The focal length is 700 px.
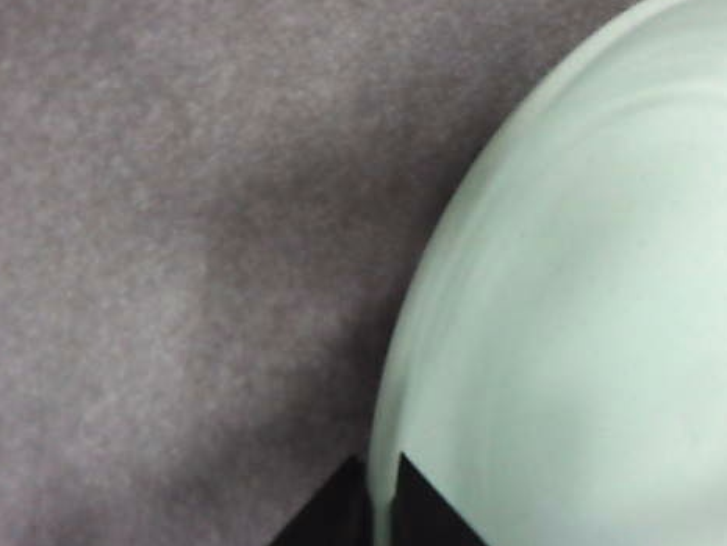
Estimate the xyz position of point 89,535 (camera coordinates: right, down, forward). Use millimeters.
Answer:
(-55, 53, 141)

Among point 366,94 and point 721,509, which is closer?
point 366,94

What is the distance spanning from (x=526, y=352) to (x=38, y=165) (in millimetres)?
104

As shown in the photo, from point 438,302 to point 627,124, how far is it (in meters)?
0.058

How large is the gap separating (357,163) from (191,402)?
0.199 ft

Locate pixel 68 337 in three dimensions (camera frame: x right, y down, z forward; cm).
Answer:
(-5.7, 1.3, 13.8)

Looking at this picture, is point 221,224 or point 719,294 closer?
point 221,224

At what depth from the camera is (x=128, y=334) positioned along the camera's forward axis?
141 millimetres

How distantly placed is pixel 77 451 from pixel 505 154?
102 mm

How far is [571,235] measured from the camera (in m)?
0.149

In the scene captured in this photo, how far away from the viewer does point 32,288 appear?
136 mm

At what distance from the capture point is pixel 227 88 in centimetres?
14.4

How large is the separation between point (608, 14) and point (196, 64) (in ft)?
0.311

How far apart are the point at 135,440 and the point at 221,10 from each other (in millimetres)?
87

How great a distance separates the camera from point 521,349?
0.491ft

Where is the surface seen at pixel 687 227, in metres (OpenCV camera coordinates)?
(0.074, -0.010, 0.161)

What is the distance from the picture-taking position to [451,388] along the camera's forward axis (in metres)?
0.138

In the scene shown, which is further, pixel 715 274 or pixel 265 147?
pixel 715 274

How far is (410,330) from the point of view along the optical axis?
0.383 ft

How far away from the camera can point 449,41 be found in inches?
6.10

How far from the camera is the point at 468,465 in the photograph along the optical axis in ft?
0.471
